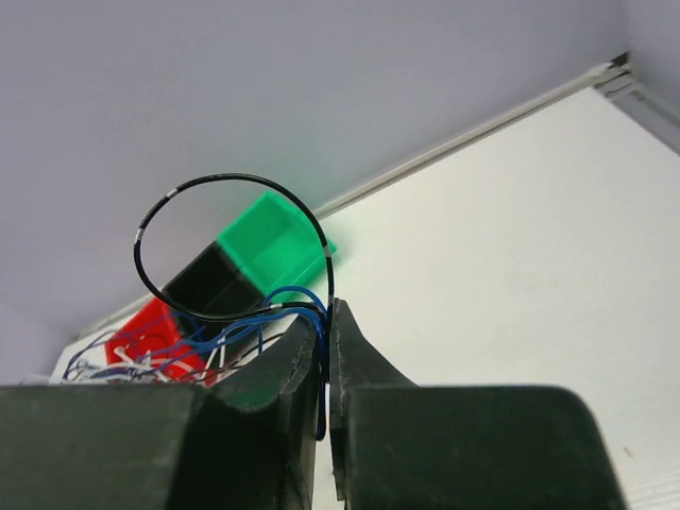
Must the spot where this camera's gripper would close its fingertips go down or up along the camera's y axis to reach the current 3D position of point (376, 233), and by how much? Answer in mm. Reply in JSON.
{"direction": "up", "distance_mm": 56}

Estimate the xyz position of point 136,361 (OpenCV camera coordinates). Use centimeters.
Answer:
(-31.1, 15.7, 63.0)

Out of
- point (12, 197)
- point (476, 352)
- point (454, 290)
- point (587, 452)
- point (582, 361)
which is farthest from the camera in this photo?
point (12, 197)

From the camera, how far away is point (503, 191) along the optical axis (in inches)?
21.53

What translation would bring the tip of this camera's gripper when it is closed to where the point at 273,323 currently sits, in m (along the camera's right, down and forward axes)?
(-0.095, 0.076, 0.464)

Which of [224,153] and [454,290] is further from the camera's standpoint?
[224,153]

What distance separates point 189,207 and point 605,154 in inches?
24.70

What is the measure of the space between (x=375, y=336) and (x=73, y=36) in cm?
53.9

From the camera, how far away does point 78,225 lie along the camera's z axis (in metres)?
0.73

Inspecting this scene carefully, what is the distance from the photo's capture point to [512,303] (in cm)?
44.0

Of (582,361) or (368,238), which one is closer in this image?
(582,361)

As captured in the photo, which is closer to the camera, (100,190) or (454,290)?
(454,290)

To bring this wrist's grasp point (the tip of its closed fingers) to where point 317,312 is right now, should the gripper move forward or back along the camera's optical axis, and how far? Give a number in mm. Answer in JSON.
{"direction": "back", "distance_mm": 19}

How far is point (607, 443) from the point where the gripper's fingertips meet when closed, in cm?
30.2

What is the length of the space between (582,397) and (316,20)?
1.727ft

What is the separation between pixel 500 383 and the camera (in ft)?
1.29

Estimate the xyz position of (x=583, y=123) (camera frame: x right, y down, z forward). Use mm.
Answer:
(320, -178, 551)

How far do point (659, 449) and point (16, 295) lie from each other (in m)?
1.04

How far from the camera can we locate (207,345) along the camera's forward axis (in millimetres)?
573

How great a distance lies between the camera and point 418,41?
573 mm

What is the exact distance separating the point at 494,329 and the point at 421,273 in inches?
4.95

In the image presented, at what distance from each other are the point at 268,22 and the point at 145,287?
0.57m

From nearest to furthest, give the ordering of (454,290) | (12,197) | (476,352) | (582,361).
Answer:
(582,361) → (476,352) → (454,290) → (12,197)

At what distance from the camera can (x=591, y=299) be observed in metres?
0.40

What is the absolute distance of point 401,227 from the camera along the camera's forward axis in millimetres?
603

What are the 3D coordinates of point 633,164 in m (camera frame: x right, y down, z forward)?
(0.331, -0.107, 0.472)

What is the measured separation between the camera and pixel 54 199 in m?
0.69
